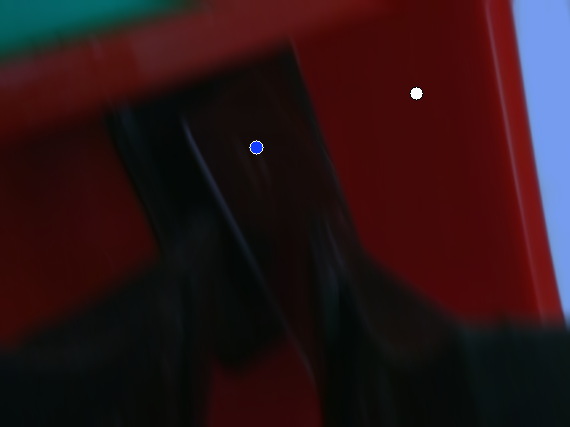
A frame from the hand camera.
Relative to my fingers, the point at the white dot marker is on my right.
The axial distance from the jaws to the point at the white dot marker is 0.022 m.
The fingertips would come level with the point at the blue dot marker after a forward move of 0.028 m.
